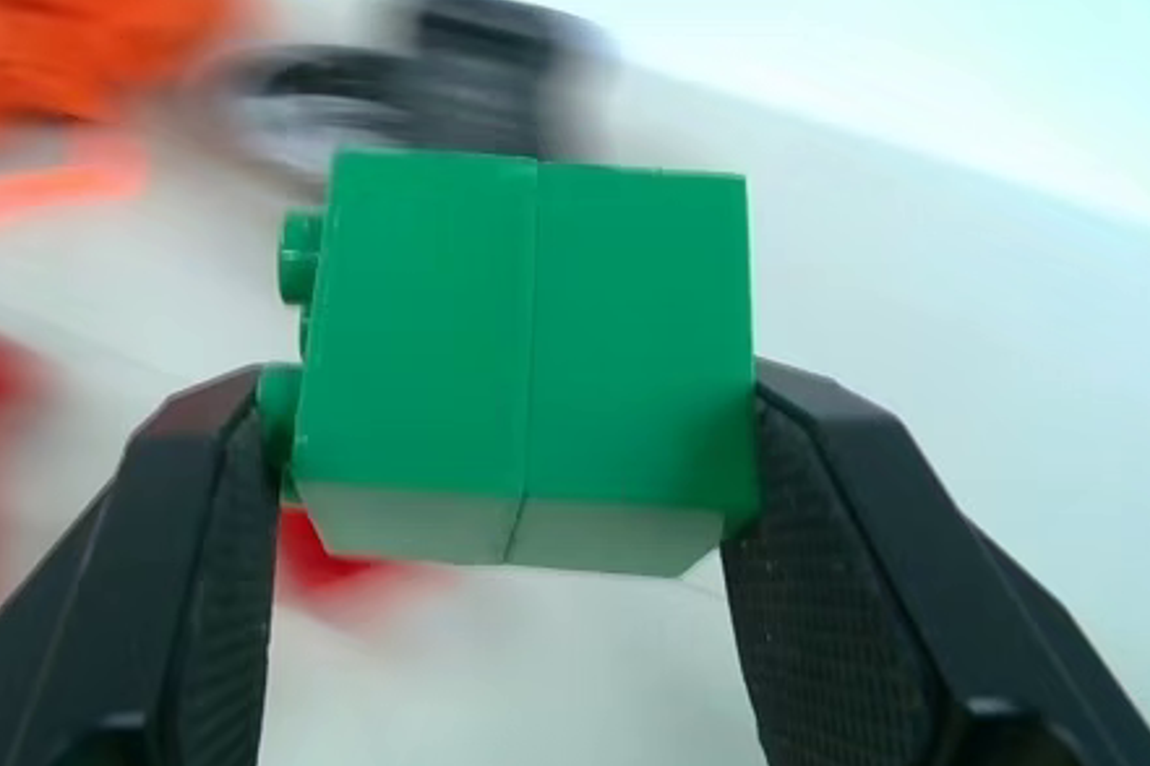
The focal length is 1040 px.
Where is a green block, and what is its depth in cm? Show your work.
Location: (517, 360)
Edges: (300, 348), (756, 378)
Size in pixels = √((756 − 300)² + (378 − 348)²) = 457 px
Real size ≈ 4.0 cm
Distance from the camera = focal length × real size / size in pixels = 1040 × 4.0 / 457 = 9.1 cm
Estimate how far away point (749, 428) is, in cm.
8.8
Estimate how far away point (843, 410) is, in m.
0.081
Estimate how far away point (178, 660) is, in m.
0.061
